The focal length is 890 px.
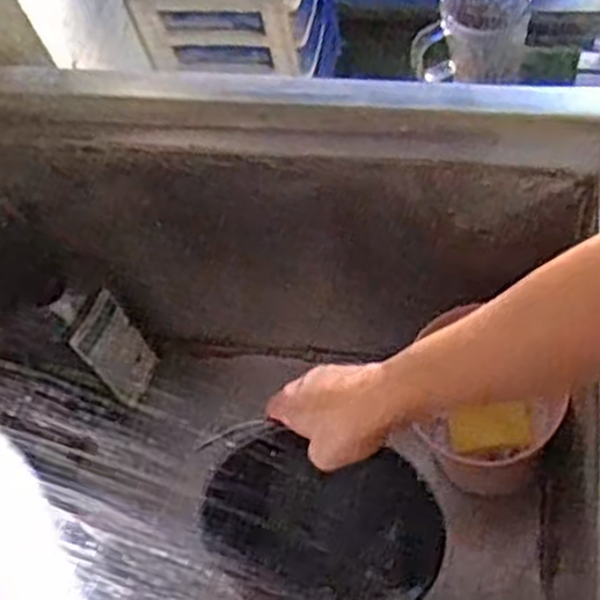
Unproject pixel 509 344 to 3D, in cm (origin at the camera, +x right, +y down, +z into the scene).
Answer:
(11.9, 2.6, 49.5)

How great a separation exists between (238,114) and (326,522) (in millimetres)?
314

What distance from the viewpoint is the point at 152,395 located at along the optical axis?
1.074 meters

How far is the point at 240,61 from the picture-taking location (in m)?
0.953

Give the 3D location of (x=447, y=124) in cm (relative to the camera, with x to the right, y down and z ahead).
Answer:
(10.9, -13.0, 64.4)

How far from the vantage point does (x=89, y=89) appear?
710mm

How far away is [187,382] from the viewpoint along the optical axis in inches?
42.72

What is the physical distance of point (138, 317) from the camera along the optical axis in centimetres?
104.1

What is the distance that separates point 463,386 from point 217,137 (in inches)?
11.71

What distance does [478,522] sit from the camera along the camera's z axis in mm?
935

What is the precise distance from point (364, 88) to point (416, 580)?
36.8cm

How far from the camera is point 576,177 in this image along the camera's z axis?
642 mm

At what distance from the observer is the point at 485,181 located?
0.665 metres

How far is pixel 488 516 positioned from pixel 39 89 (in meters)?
0.603

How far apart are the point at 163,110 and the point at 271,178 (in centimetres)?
9.7

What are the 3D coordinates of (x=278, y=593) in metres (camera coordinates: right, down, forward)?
(-0.014, 0.218, 0.671)

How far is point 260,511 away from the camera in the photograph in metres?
0.665
